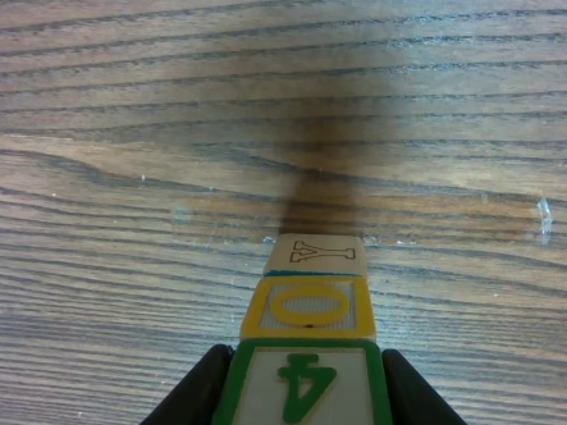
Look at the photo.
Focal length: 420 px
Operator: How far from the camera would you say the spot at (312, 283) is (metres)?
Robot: Approximately 0.106 metres
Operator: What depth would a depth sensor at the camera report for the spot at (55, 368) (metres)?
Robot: Approximately 0.180 metres
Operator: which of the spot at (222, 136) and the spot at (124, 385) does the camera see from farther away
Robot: The spot at (124, 385)
